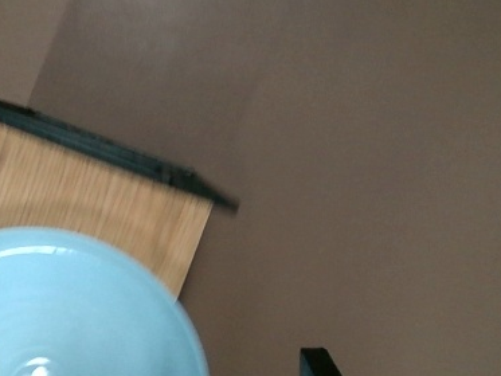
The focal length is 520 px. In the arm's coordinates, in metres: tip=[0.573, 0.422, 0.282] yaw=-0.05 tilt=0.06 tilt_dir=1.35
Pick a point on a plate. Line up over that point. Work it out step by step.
Plate: pixel (38, 369)
Spot straight below the gripper: (155, 272)
Gap right in the picture ~ -0.062 m
Gap up in the picture ~ -0.049 m
Picture right, in the arm's axes = (cos(yaw), sin(yaw)) = (cos(-0.05), sin(-0.05)) = (0.999, -0.050)
Picture up, in the arm's axes = (-sin(yaw), cos(yaw)) = (0.050, 0.999)
Move = gap right * picture right + gap up * picture up = -0.062 * (0.999, -0.050) + (-0.049) * (0.050, 0.999) = (-0.064, -0.046) m
Goal = tip + move = (0.573, 0.422) + (-0.064, -0.046) = (0.509, 0.376) m
Length of the move = sqrt((-0.064)**2 + (-0.046)**2) = 0.079 m
Lined up already (within 0.02 m)? 0.079 >= 0.02, so no
